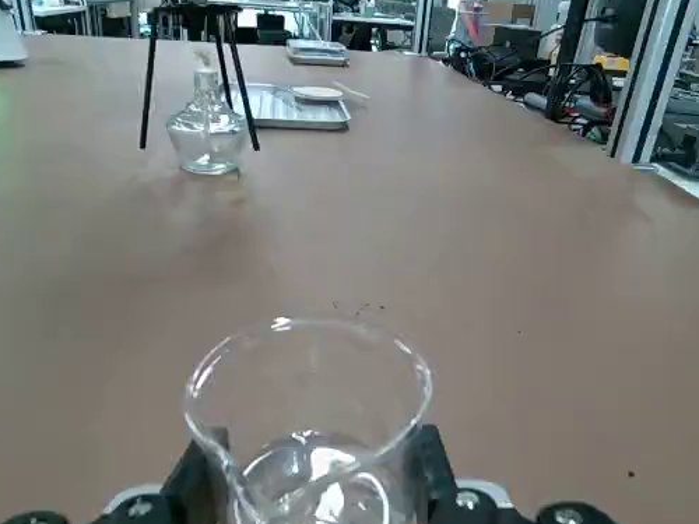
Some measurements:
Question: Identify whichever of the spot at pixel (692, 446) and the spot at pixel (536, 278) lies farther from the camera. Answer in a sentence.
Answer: It's the spot at pixel (536, 278).

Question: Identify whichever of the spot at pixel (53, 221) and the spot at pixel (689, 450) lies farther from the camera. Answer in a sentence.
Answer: It's the spot at pixel (53, 221).

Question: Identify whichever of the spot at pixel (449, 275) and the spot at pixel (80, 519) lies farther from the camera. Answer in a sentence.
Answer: It's the spot at pixel (449, 275).

